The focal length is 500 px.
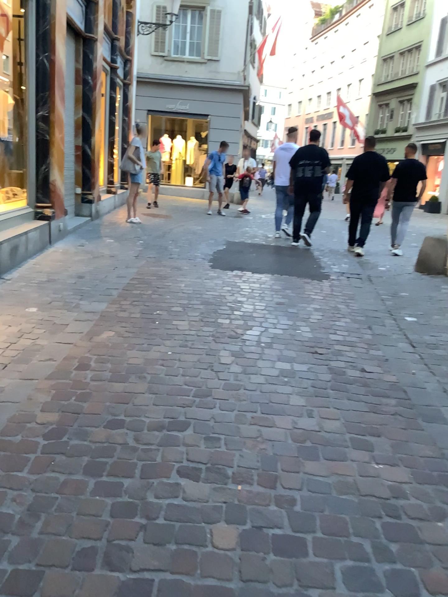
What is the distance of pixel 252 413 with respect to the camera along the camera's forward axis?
2459 millimetres

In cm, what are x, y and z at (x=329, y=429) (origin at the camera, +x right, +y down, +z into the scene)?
(50, 65, 236)

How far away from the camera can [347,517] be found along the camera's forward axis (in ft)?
5.79

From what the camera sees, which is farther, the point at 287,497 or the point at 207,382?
the point at 207,382

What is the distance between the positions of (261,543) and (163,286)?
3.24 m

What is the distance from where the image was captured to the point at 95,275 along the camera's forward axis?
16.3 feet

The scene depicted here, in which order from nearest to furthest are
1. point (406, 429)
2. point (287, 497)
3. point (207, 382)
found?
1. point (287, 497)
2. point (406, 429)
3. point (207, 382)

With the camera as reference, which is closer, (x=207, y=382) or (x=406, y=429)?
(x=406, y=429)

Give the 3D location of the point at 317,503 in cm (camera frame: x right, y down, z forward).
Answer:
(35, 78, 183)

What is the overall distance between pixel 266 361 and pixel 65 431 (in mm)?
1333

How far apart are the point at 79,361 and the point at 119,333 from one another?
1.69 feet

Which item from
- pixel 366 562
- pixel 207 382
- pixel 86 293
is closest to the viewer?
pixel 366 562

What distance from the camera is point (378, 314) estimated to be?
4.36 meters

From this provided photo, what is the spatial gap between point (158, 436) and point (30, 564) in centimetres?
79

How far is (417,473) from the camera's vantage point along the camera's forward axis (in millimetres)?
2078

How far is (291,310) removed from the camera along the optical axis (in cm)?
421

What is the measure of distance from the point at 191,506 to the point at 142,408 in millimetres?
750

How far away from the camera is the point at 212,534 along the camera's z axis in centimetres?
164

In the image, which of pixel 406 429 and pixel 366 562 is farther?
pixel 406 429

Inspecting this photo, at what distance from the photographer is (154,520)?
169 cm

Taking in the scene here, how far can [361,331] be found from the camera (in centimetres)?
386

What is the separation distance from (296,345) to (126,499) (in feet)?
6.16

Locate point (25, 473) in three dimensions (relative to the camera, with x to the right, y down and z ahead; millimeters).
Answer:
(-754, 694, 1906)
